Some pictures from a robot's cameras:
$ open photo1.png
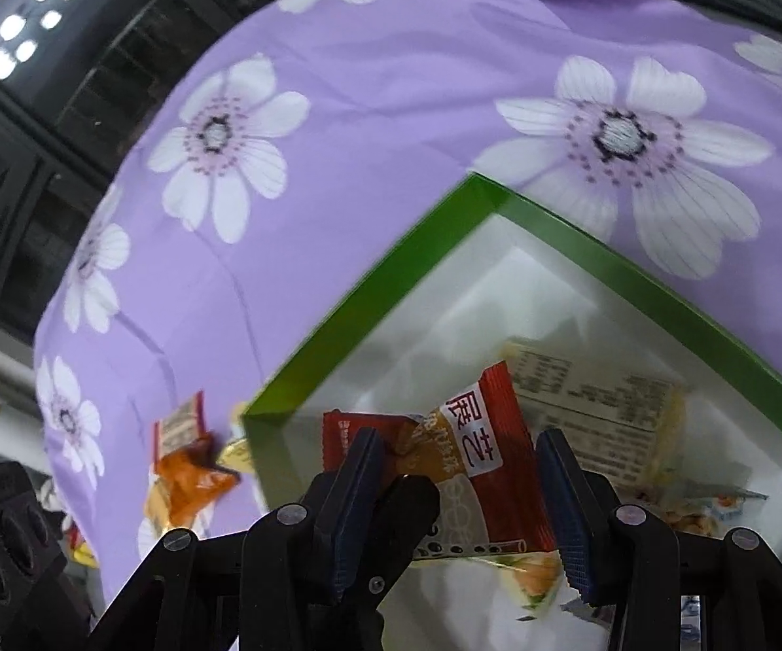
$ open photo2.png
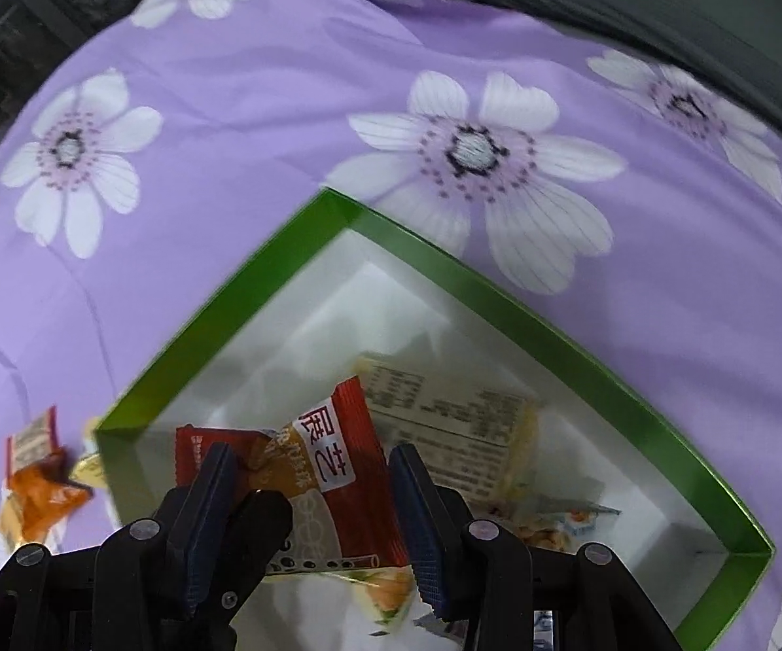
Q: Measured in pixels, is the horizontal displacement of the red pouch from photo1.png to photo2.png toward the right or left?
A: left
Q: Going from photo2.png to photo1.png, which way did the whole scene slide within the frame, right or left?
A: right
